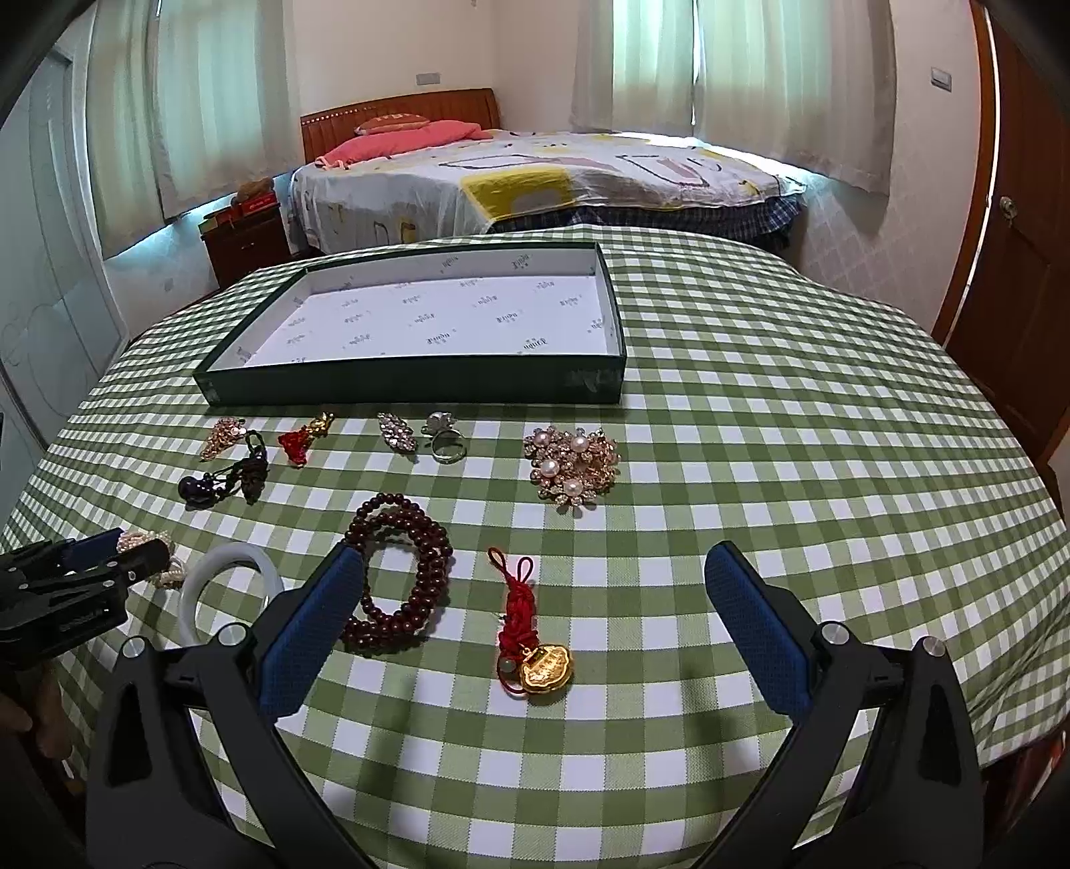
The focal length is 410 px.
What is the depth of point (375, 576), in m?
0.169
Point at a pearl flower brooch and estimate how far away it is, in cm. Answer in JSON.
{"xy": [574, 468], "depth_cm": 20.5}
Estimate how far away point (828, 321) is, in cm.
34.4
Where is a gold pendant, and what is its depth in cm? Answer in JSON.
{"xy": [548, 665], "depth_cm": 13.0}
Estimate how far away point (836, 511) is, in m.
0.180
